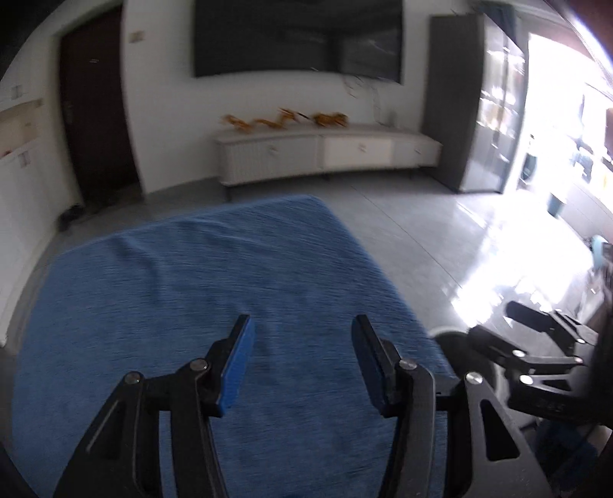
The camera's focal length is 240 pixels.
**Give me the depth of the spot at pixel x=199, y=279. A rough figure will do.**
The spot at pixel x=199, y=279 sits about 11 inches away.

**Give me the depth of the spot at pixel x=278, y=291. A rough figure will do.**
The spot at pixel x=278, y=291 sits about 11 inches away.

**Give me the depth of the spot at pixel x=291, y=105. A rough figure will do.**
The spot at pixel x=291, y=105 sits about 53 inches away.

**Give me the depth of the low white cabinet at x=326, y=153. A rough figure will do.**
The low white cabinet at x=326, y=153 sits about 55 inches away.

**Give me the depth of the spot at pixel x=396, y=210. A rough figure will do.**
The spot at pixel x=396, y=210 sits about 54 inches away.

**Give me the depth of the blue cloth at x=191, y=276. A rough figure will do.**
The blue cloth at x=191, y=276 sits about 11 inches away.

